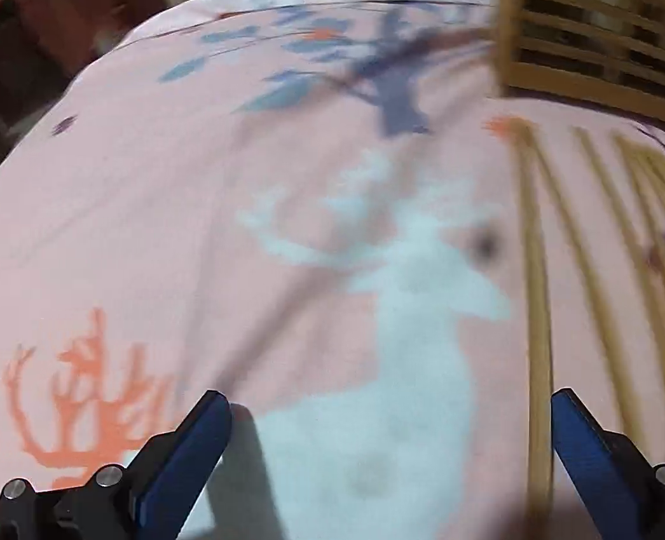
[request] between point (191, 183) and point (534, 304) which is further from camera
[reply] Point (191, 183).
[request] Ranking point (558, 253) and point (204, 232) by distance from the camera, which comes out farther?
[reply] Point (204, 232).
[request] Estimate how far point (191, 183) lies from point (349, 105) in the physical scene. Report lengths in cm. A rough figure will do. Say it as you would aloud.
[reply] Nine centimetres.
